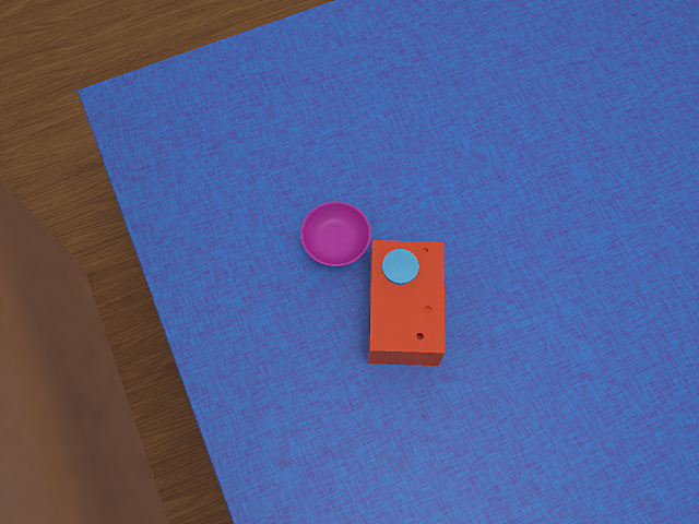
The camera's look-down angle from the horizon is 69°.
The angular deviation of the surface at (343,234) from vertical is 90°.
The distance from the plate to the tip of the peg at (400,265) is 0.7 centimeters.
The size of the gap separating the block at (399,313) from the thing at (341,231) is 0.8 centimeters.
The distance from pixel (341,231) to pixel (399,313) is 17.7 centimeters.
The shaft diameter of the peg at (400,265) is 4.8 centimeters.
